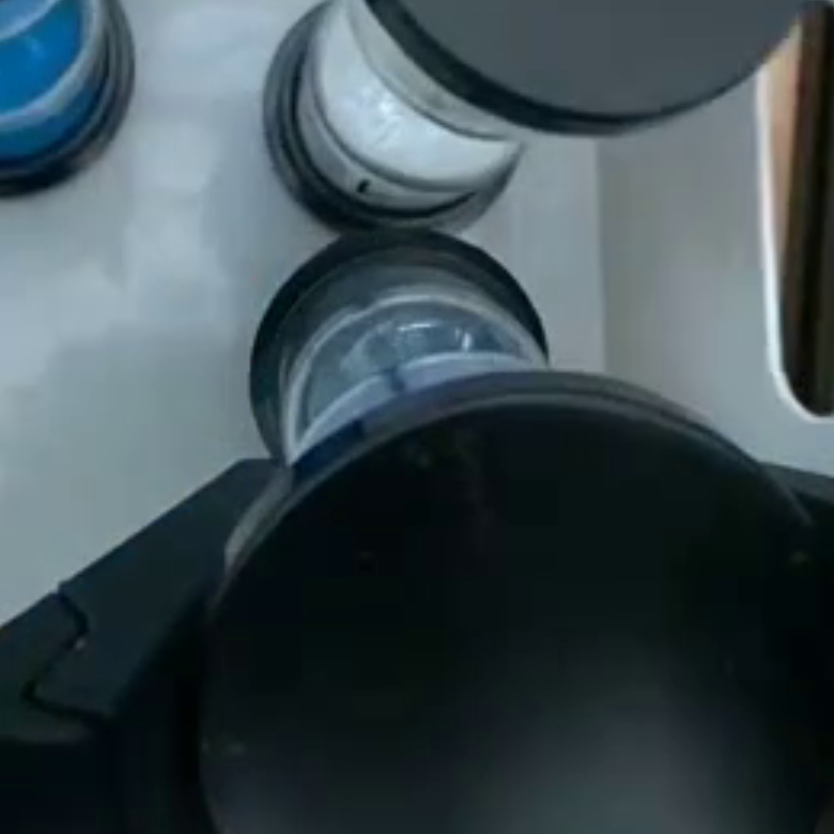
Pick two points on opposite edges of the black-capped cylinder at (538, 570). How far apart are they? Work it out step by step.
Actual span ≈ 4.2 cm
Opposite edges: (222, 570), (816, 570)
Apparent span = 816 - 222 = 594 px
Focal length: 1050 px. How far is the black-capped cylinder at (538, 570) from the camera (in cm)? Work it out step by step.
Distance from the camera = focal length × actual span / apparent span = 1050 × 4.2 / 594 = 7.4 cm
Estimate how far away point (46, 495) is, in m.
0.17
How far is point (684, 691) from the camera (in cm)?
7.3
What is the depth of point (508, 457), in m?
0.07
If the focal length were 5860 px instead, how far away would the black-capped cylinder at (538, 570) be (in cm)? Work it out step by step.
Distance from the camera = focal length × actual span / apparent span = 5860 × 4.2 / 594 = 41.4 cm
